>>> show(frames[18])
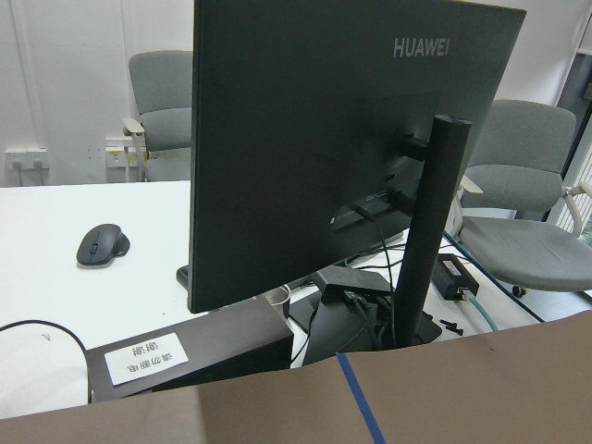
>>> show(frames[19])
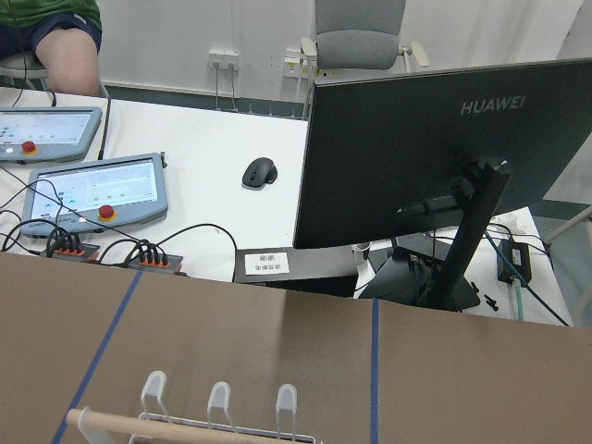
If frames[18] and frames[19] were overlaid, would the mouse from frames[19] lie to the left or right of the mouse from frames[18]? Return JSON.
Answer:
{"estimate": "right"}
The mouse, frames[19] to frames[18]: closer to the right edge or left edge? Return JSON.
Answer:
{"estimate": "left edge"}
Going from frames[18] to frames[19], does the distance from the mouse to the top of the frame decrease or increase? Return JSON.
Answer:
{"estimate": "decrease"}
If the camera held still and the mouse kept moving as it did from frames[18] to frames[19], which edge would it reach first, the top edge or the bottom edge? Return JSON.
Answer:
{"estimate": "the top edge"}
